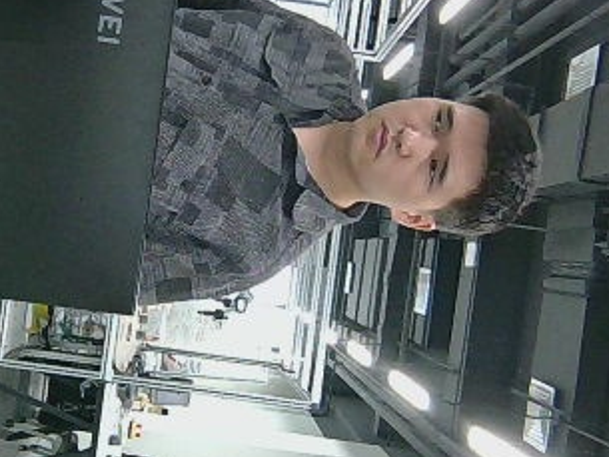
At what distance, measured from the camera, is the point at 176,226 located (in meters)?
1.173

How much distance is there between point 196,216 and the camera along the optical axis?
117.4cm

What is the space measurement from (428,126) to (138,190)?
45.2 centimetres

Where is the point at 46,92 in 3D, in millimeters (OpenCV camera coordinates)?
(-215, -114, 761)

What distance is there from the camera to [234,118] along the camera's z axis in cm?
117.6

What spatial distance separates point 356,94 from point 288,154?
0.394 feet

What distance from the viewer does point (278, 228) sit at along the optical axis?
1.204m

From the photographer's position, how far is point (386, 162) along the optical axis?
3.690ft

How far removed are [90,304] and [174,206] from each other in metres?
0.396

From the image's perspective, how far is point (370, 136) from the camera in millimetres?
1135

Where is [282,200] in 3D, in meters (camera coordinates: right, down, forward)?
(-0.029, -0.036, 1.196)

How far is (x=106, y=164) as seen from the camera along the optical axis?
0.769 metres

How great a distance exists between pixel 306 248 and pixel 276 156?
14.4 centimetres

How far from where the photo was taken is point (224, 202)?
1.179 m

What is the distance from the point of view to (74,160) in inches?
30.15

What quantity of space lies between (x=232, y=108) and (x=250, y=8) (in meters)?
0.147

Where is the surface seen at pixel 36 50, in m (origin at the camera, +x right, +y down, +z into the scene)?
(-0.223, -0.149, 0.760)

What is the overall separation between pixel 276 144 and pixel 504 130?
0.273 meters
